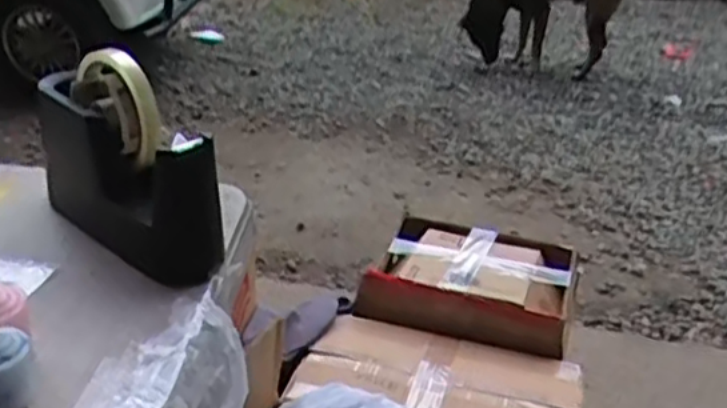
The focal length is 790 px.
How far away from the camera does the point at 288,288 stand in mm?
1933

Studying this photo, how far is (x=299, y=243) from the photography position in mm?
2085

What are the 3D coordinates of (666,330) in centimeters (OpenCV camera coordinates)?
(70.9, 29.5, 183.6)

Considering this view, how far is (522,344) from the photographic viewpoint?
126.7 cm

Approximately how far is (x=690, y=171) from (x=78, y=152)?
227.5cm

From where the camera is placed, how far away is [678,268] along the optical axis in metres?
2.048

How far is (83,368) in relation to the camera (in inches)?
18.92

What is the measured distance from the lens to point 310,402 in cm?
83.4

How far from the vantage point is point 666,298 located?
195.2cm

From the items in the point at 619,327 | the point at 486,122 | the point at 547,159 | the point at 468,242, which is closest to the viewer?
the point at 468,242

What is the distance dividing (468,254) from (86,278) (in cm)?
90.9

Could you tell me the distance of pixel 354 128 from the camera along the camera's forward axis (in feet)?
9.089

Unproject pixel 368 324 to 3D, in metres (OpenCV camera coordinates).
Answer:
(0.009, 0.201, 1.305)

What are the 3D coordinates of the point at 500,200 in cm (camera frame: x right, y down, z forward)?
(40.1, -1.0, 229.4)

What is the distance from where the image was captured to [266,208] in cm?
216.9

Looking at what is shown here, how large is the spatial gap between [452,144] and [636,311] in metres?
0.962

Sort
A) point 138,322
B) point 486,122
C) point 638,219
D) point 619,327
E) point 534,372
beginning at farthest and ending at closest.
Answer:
point 486,122
point 638,219
point 619,327
point 534,372
point 138,322

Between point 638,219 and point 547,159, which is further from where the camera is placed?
point 547,159

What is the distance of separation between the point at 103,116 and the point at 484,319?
2.738 feet

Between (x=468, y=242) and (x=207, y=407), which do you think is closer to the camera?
(x=207, y=407)

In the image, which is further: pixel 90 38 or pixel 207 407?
pixel 90 38

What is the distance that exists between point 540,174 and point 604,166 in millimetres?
209

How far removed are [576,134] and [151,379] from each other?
100.05 inches
